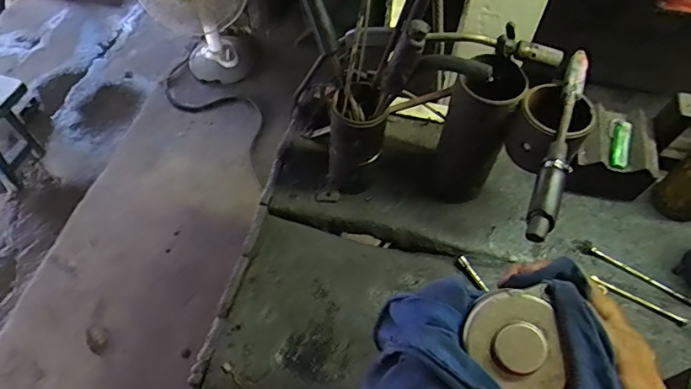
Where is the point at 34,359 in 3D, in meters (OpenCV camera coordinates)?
(-0.991, 0.527, 1.568)

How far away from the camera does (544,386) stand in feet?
1.12

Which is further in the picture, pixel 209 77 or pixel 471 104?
pixel 209 77

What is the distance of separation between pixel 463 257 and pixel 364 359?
8.45 inches

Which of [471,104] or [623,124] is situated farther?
[623,124]

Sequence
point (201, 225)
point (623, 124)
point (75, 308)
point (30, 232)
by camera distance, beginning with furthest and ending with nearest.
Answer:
point (30, 232) → point (201, 225) → point (75, 308) → point (623, 124)

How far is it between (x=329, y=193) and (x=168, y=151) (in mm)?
1453

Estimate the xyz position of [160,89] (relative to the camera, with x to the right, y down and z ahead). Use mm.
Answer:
(-901, -511, 2401)

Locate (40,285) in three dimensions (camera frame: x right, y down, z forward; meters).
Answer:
(-1.026, 0.305, 1.660)

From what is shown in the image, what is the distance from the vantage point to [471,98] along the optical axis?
0.64 meters

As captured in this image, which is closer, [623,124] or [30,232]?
[623,124]

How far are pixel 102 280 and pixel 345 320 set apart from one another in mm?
1314

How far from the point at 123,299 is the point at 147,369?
1.022 feet

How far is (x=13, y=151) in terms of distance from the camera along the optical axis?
2.31 metres

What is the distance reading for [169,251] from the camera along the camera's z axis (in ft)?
5.91

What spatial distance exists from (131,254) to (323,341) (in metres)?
1.32

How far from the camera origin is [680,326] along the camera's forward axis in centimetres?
70.1

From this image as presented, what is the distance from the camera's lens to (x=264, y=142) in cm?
208.9

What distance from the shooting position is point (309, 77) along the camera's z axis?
947mm

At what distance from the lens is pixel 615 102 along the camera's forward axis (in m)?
1.30

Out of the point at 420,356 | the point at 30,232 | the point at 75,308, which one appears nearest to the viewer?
the point at 420,356

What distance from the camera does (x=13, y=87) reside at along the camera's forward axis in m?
1.97

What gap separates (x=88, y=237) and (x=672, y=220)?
178.3 centimetres
